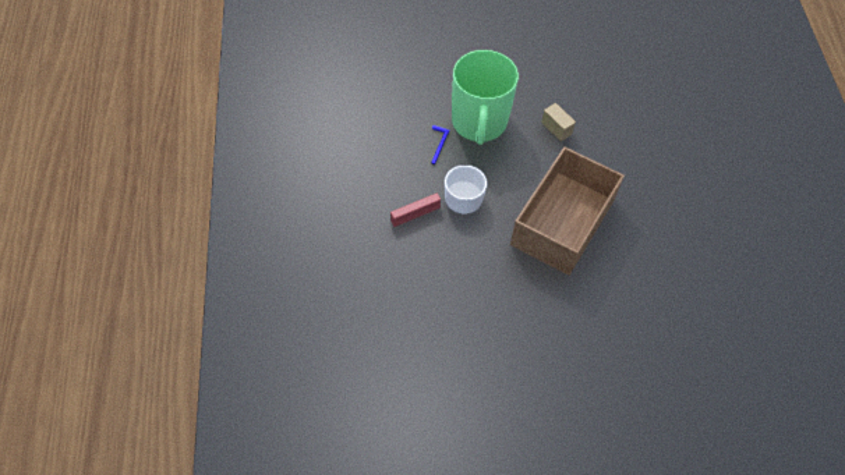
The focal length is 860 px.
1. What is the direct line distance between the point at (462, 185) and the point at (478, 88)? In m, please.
0.154 metres
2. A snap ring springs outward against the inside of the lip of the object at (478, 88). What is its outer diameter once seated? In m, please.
0.079 metres
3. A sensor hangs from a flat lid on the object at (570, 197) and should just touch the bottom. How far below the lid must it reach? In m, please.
0.052 metres
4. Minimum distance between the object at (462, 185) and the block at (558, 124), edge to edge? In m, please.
0.136 metres
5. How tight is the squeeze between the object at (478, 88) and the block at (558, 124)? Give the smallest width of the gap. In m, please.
0.044 metres
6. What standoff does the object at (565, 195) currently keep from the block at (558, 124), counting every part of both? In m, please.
0.051 metres
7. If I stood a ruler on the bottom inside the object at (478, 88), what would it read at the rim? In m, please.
0.088 metres
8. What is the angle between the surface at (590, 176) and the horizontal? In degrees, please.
90°
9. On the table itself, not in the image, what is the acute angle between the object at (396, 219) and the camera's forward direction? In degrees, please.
60°
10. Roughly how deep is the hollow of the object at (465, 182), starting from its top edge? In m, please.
0.031 metres
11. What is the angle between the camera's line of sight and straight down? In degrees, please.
31°
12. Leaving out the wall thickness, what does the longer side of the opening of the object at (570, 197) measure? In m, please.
0.126 metres
